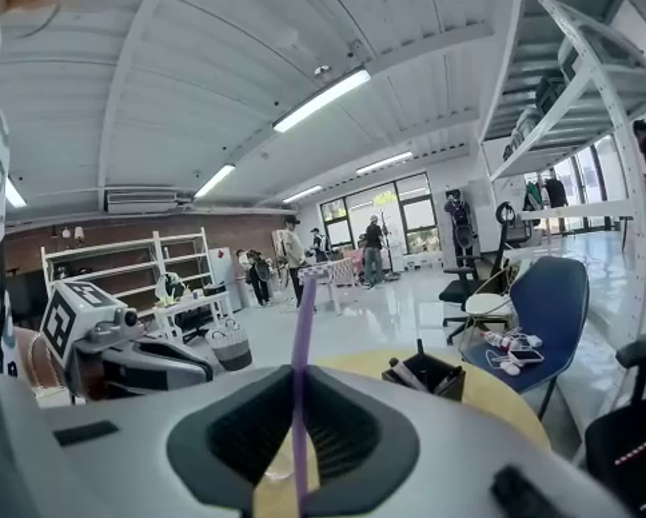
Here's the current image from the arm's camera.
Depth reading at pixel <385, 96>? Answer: 2.45 m
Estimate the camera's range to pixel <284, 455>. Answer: 0.26 m
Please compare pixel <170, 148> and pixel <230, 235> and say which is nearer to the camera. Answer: pixel <170, 148>
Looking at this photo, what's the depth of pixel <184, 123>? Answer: 1.93 m
